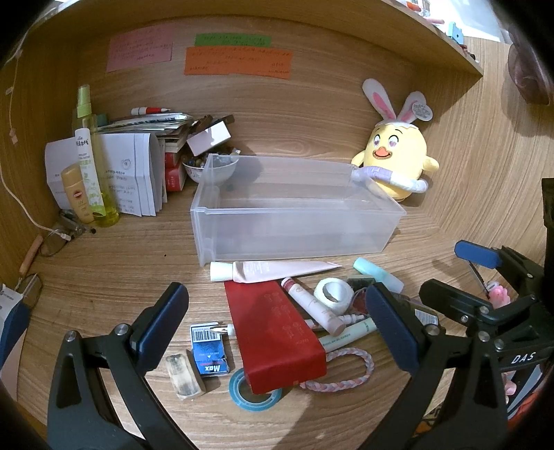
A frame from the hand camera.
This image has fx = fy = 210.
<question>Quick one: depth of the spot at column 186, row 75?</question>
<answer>31.0 cm</answer>
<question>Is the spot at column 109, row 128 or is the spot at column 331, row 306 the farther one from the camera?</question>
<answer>the spot at column 109, row 128</answer>
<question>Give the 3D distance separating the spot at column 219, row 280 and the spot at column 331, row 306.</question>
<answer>11.7 cm</answer>
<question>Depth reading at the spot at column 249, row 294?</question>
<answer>19.9 cm</answer>
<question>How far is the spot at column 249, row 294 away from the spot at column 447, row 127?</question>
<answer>49.9 cm</answer>
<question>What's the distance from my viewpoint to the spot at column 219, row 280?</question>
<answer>21.5 cm</answer>
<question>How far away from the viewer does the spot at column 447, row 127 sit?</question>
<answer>31.7 cm</answer>
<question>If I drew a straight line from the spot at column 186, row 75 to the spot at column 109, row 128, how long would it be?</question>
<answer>17.7 cm</answer>
